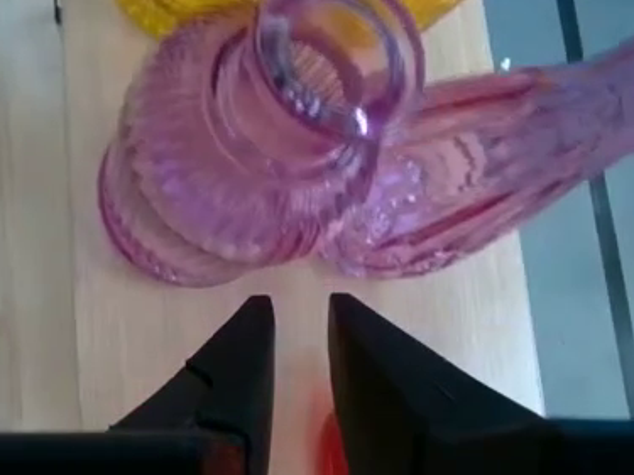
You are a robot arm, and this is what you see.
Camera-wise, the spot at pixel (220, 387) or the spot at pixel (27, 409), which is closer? The spot at pixel (220, 387).
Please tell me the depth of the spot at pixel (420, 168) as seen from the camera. Roughly 17.4 cm.
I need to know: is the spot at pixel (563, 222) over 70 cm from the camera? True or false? True.
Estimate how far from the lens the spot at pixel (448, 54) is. Roughly 25.8 cm.
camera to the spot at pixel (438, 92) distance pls Roughly 17.2 cm.
